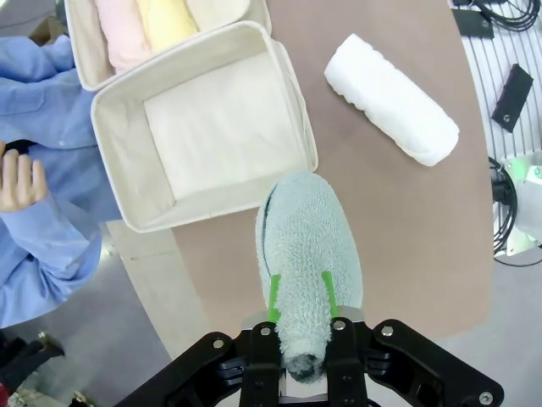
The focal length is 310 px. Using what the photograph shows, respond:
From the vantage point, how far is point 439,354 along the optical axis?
0.08 m

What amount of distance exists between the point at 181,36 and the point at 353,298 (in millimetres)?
439

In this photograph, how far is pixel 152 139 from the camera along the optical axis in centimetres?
51.6

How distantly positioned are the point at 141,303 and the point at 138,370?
80.8cm

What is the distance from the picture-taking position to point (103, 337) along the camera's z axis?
2121 mm

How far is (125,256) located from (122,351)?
988 mm

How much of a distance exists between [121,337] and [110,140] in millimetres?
2174

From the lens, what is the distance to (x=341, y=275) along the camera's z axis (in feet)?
0.51

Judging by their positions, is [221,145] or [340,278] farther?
[221,145]

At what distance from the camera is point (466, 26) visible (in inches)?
18.31

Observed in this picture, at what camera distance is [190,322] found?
1.80 meters

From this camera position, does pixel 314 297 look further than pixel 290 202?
No

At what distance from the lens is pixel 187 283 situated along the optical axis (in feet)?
5.60

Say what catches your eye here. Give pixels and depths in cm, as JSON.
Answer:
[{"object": "grey-green triangle-fold towel", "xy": [306, 254], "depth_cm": 15.1}, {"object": "white roll", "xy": [391, 99], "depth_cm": 36.8}]

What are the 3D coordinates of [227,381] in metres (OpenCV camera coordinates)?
(-0.016, 0.065, 0.102)

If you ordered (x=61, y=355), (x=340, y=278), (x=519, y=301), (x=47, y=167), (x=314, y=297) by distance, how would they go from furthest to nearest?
(x=61, y=355) > (x=519, y=301) > (x=47, y=167) > (x=340, y=278) > (x=314, y=297)

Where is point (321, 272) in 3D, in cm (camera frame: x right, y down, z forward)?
(2.4, 3.1, 14.2)

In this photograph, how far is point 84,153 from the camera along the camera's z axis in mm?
519
